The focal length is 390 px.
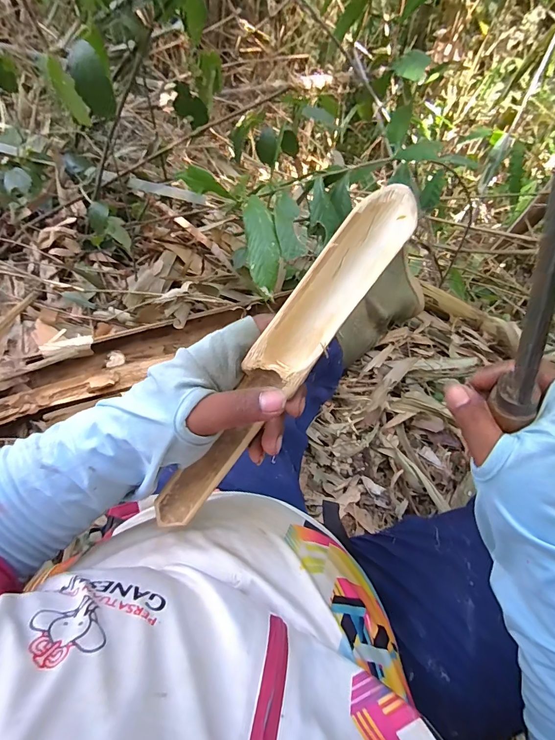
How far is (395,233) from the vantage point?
248 millimetres

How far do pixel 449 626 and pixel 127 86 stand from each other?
100.2 centimetres

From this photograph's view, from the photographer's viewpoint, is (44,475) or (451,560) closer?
(44,475)

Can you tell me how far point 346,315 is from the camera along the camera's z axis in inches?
9.95

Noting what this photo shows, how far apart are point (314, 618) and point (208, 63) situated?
3.546ft

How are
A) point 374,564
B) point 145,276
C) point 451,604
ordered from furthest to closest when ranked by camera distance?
point 145,276 > point 374,564 > point 451,604

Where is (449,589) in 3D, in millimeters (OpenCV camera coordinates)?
(154, 197, 346)

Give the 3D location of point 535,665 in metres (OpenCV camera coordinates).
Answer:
(0.175, 0.201, 0.263)

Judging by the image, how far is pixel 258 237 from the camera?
1.901 feet

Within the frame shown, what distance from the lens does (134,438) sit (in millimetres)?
257

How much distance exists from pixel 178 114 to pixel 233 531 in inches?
35.37

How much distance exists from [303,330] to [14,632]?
229 mm

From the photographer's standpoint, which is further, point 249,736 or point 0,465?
point 0,465

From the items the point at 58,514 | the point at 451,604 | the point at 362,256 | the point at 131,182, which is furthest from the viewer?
the point at 131,182

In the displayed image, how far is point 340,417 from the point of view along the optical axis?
777 mm

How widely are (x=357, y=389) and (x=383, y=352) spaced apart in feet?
0.395

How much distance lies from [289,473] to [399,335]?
516 mm

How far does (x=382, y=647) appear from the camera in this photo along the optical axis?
0.306m

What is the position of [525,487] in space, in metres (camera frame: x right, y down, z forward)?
(0.152, 0.072, 0.237)

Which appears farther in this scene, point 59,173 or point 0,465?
point 59,173

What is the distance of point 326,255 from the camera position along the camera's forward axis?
247 millimetres

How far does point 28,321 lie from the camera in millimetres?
748

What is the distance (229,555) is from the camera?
0.301 m
